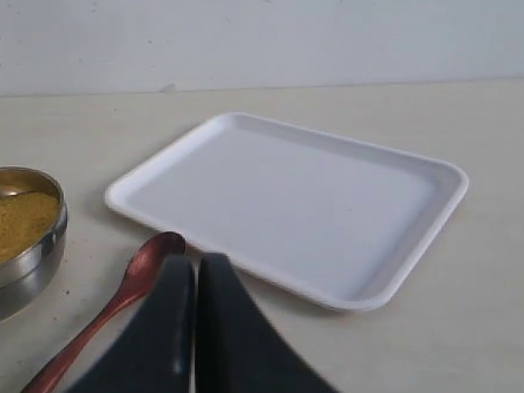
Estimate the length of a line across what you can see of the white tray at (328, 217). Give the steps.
Physical span ≈ 26.0 cm
Edges: (131, 171), (427, 245)
Span in the image = √((427 − 131)² + (245 − 171)²) = 305 px
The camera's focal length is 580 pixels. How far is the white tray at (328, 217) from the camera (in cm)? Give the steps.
Depth = focal length × physical span ÷ span in the image = 580 × 26.0 ÷ 305 = 49.4 cm
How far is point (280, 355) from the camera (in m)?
0.080
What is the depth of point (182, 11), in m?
0.662
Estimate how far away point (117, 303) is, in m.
0.396
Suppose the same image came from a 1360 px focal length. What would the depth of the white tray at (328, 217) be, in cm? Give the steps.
Depth = focal length × physical span ÷ span in the image = 1360 × 26.0 ÷ 305 = 115.9 cm
